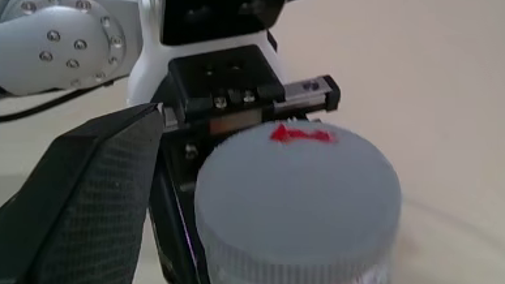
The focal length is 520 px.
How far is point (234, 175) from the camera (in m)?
0.122
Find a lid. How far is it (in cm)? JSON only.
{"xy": [295, 193], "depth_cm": 11.6}
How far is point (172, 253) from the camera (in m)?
0.147
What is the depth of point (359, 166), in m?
0.124
